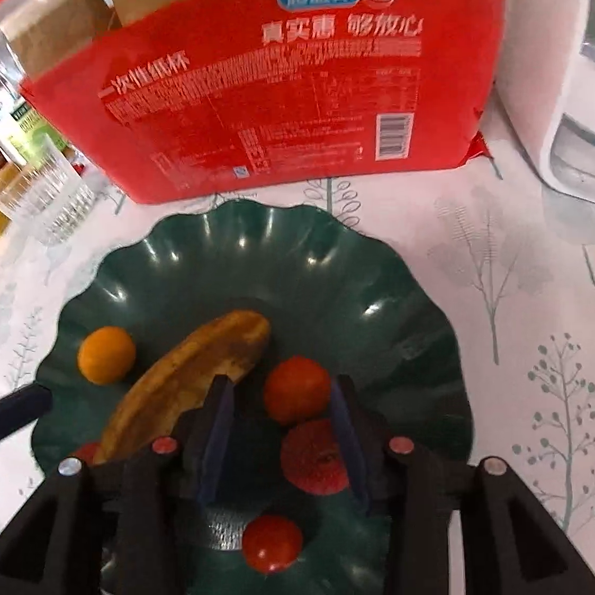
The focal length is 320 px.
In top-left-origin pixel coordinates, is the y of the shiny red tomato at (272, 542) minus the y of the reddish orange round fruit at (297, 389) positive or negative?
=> positive
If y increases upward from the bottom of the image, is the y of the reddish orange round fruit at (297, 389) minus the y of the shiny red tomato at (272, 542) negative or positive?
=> positive
